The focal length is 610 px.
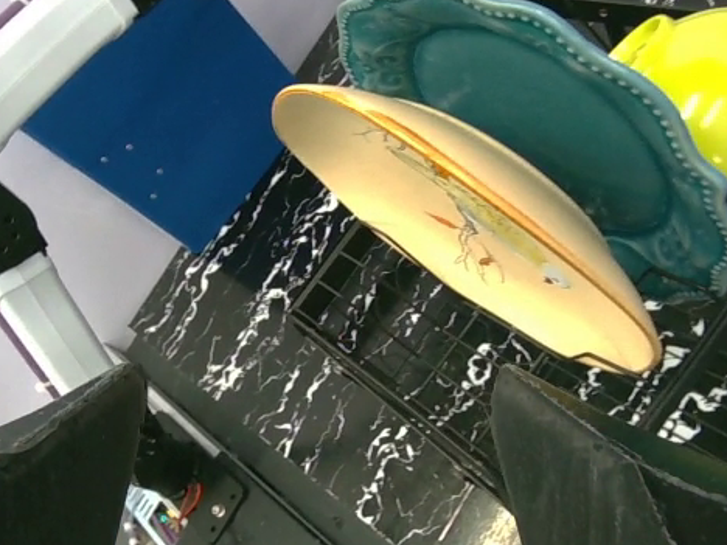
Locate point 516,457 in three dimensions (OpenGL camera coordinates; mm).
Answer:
(32, -39, -131)

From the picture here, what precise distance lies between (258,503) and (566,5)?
20.64 inches

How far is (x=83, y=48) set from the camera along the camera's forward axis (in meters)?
0.466

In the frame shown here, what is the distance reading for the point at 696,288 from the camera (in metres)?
0.263

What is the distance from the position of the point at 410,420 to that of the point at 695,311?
25.8cm

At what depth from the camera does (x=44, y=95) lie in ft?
1.493

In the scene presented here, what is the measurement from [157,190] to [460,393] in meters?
0.484

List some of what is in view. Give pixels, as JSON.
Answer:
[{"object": "cream plate", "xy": [468, 213]}]

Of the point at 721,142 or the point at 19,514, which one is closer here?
the point at 19,514

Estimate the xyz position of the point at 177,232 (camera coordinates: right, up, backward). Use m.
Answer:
(-0.262, 0.057, -0.843)

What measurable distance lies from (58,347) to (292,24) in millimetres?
666

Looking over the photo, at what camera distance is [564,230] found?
0.192 m

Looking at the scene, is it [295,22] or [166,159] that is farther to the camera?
[295,22]

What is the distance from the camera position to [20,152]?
0.740 meters

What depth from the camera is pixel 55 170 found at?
2.542 ft

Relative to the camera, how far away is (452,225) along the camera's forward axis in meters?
0.324

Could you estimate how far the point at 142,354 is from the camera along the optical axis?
0.853 m
